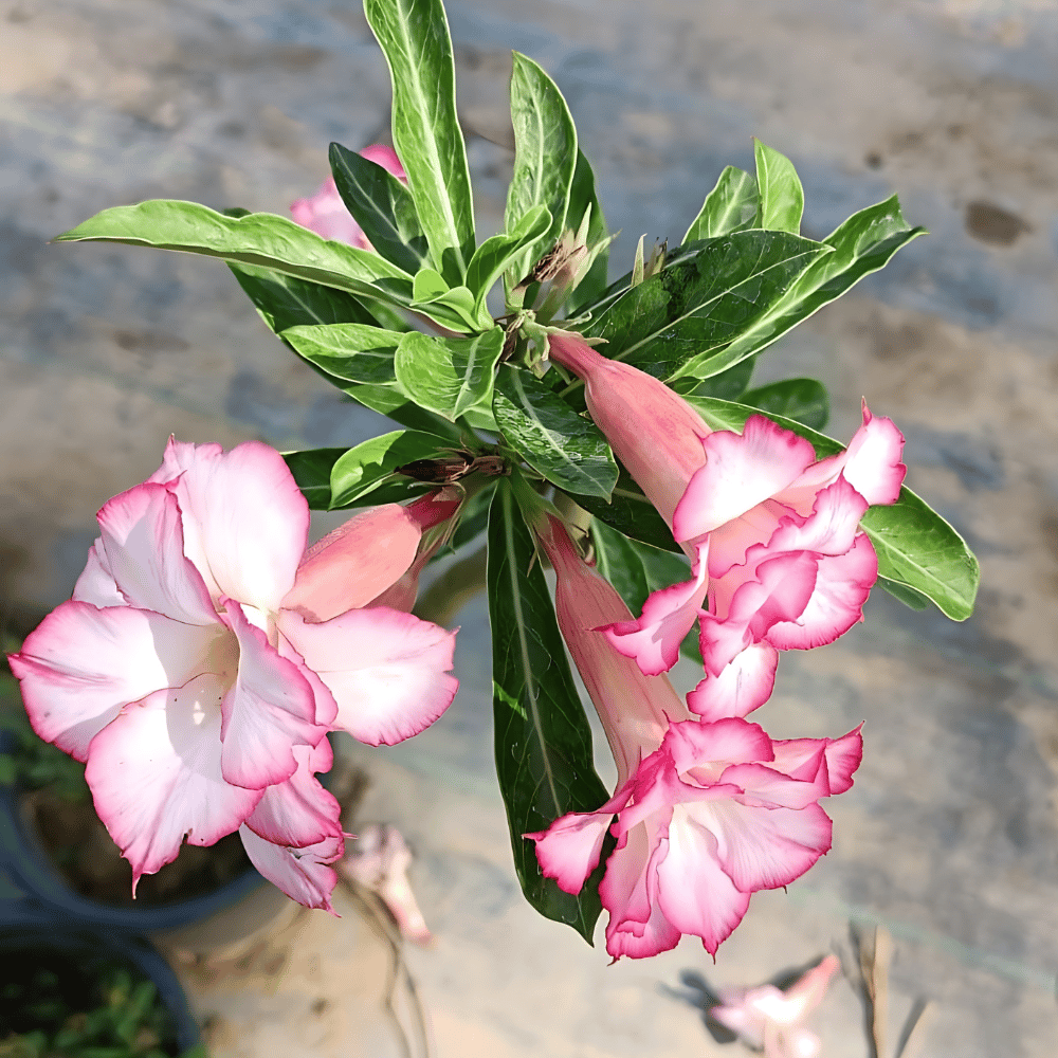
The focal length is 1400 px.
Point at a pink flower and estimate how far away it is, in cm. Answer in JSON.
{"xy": [681, 792], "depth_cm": 19.5}
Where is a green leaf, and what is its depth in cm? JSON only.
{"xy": [535, 715], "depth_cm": 26.9}
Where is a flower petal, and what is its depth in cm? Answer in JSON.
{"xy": [102, 668], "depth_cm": 19.4}
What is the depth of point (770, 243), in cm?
22.4
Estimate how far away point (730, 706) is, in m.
0.19
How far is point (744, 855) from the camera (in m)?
0.21
